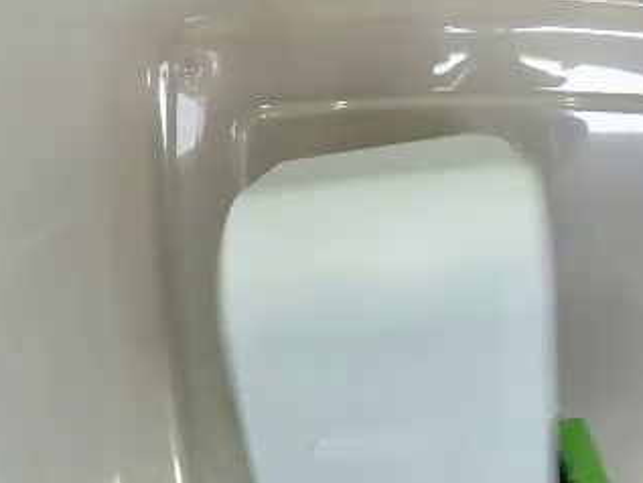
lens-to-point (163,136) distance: 173 millimetres
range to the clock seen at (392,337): 98 millimetres
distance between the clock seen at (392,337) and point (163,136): 97 millimetres
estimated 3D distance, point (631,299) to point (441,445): 93 millimetres
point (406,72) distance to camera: 162 millimetres
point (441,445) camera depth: 100 millimetres
